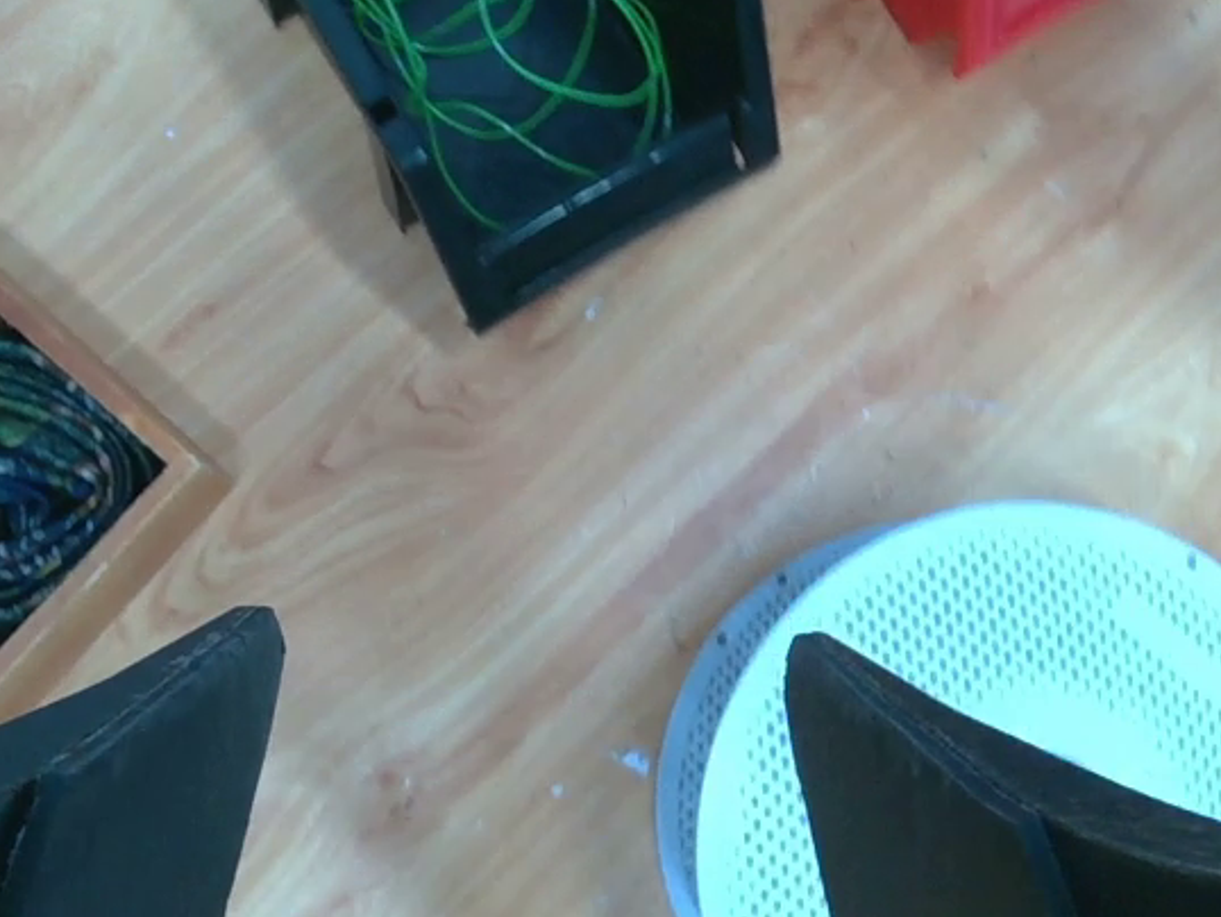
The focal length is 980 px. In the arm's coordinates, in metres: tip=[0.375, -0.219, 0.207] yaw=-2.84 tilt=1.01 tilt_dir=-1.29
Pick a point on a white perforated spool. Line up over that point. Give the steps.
White perforated spool: at (1042, 611)
Going straight down, the gripper lands at: (514, 647)
Offset right in the picture ≈ 0.153 m
Offset up in the picture ≈ 0.013 m
Picture right, in the arm's axes = (cos(yaw), sin(yaw)) = (cos(-2.84), sin(-2.84)) = (-0.955, -0.297)
Picture up, in the arm's axes = (-sin(yaw), cos(yaw)) = (0.297, -0.955)
Move = offset right × picture right + offset up × picture up = 0.153 × (-0.955, -0.297) + 0.013 × (0.297, -0.955) = (-0.142, -0.058) m
Target = tip + move = (0.375, -0.219) + (-0.142, -0.058) = (0.233, -0.277) m
Distance to move = √((-0.142)² + (-0.058)²) = 0.153 m
Lined up before the move (within 0.02 m)? 0.153 ≥ 0.02, so no
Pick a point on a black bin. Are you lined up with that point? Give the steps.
Black bin: at (568, 214)
Going straight down, the gripper lands at: (514, 647)
Offset right in the picture ≈ 0.013 m
Offset up in the picture ≈ 0.135 m
Picture right, in the arm's axes = (cos(yaw), sin(yaw)) = (cos(-2.84), sin(-2.84)) = (-0.955, -0.297)
Picture up, in the arm's axes = (-sin(yaw), cos(yaw)) = (0.297, -0.955)
Move = offset right × picture right + offset up × picture up = 0.013 × (-0.955, -0.297) + 0.135 × (0.297, -0.955) = (0.028, -0.133) m
Target = tip + move = (0.375, -0.219) + (0.028, -0.133) = (0.403, -0.352) m
Distance to move = √(0.028² + (-0.133)²) = 0.136 m
Lined up (within 0.02 m)? 0.136 ≥ 0.02, so no
